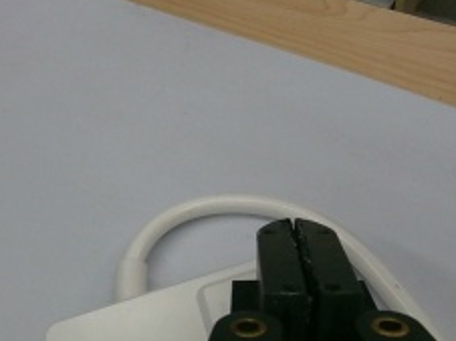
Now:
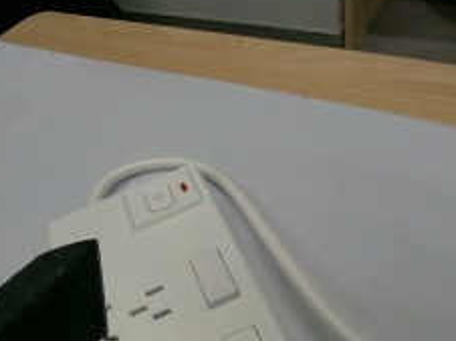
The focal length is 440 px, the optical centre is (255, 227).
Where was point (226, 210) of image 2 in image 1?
hidden
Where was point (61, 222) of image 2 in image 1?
[71, 332]
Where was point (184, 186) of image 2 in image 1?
hidden
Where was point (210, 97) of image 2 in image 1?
[318, 92]
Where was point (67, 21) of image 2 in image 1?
out of view
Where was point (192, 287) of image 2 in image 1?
out of view
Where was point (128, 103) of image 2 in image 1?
[184, 82]
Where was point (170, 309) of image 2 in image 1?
out of view
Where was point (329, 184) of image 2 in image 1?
out of view
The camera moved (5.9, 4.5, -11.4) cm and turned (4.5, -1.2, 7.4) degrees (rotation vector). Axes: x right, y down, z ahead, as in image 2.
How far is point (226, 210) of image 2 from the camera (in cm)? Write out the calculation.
In image 1: hidden, so can't triangulate
Depth by eye ≈ 24.8 cm
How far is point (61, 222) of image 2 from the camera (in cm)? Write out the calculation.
In image 1: (71, 332)
Lens distortion: small
Without the rotation = (71, 332) rotated by (-4.5, 1.2, -7.4) degrees = (95, 391)
Shift in y = 391 - 222 = 169 px
Pixels from centre = 391 - 227 = 164 px
Depth = (focal length × move down - pixels from centre × move ahead) / shift = (440 × 4.5 - 164 × (-11.4)) / 169 = (1980 - (-1869.6)) / 169 = 3849.6 / 169 = 22.8 cm
